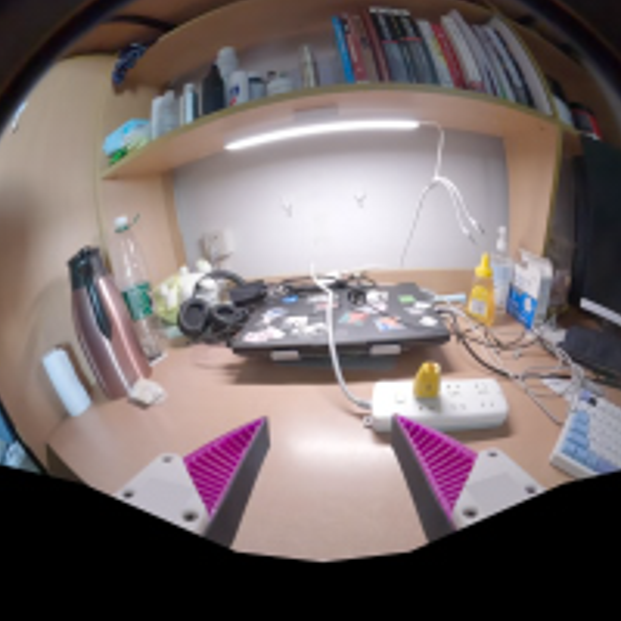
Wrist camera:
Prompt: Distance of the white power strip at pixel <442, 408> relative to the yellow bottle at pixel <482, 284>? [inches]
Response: 12.3

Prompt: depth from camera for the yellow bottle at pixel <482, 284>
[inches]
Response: 18.3

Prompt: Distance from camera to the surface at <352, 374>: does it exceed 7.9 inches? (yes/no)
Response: Yes

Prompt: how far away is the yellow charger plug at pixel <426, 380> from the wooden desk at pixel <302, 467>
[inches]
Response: 6.9

